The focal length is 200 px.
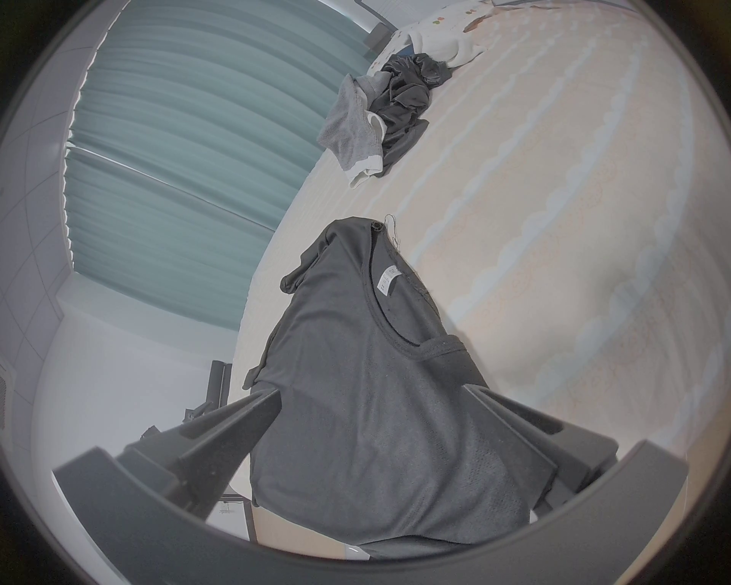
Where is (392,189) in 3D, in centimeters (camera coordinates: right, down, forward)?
(4.1, -15.2, 27.0)

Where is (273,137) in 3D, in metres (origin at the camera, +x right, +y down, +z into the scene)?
(-0.658, -1.116, 1.118)

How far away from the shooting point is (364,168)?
0.311m

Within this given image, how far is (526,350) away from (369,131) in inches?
14.10

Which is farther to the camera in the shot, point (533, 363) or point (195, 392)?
point (195, 392)

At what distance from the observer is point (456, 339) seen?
0.125 metres

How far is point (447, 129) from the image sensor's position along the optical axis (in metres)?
0.216

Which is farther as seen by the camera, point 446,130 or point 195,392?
point 195,392

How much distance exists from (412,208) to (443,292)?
0.387 ft

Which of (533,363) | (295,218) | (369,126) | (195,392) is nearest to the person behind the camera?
(533,363)

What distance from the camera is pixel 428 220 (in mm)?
196

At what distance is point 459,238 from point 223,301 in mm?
2560

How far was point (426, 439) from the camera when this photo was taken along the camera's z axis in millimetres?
117

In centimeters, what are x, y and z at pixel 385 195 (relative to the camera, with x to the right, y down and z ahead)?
(3.2, -14.6, 28.0)

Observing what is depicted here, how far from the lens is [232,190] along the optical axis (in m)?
1.284

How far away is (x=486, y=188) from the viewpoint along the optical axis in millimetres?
149

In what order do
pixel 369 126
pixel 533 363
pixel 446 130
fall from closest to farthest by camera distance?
pixel 533 363
pixel 446 130
pixel 369 126

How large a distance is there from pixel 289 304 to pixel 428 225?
0.379 metres

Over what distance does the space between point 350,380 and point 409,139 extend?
13.85 inches

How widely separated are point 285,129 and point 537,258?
1663mm

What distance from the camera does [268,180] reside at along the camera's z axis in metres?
1.325

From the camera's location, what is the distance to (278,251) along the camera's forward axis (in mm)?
843

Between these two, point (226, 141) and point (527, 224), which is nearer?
point (527, 224)
